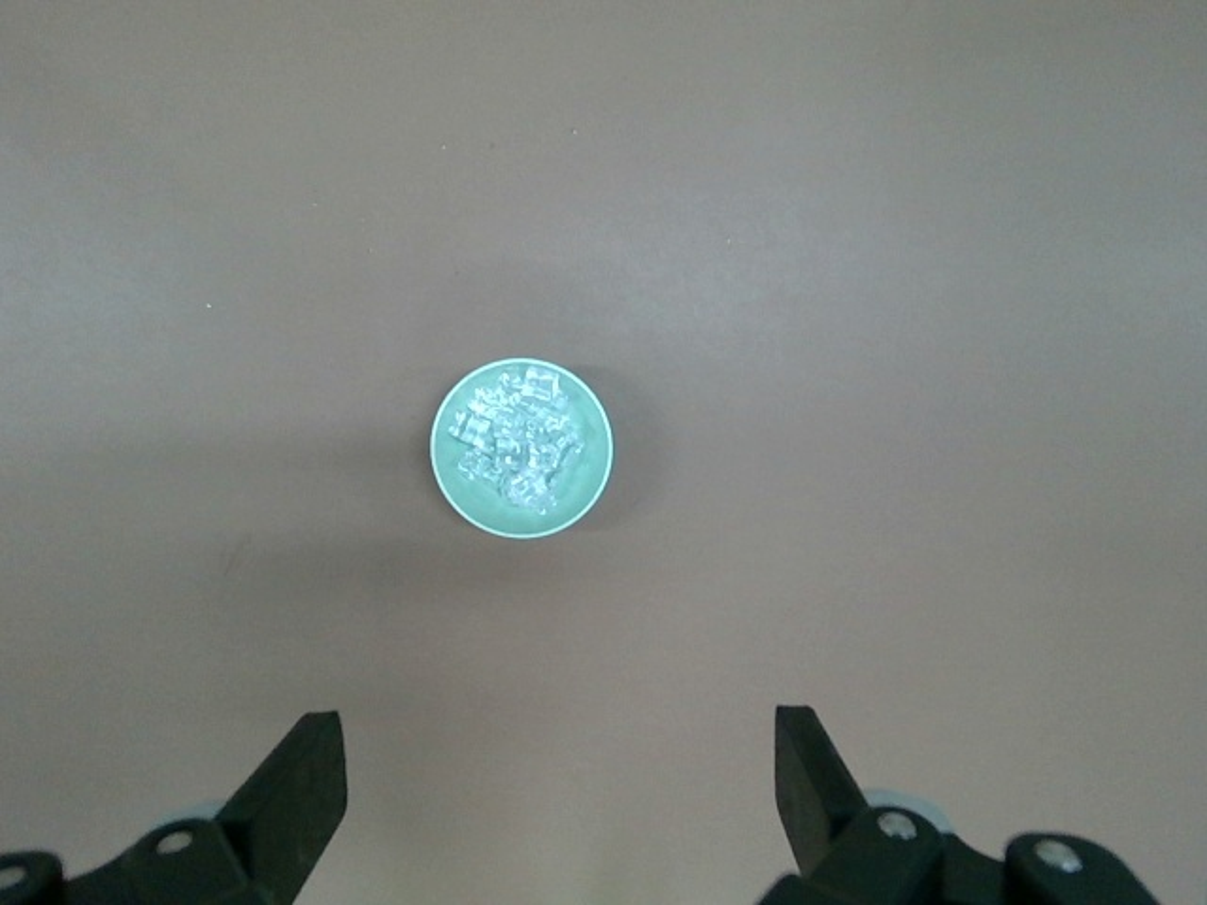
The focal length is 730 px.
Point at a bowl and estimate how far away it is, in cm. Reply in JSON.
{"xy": [453, 481], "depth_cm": 55.7}
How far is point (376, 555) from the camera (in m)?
0.601
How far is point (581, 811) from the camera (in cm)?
64.1
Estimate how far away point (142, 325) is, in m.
0.569
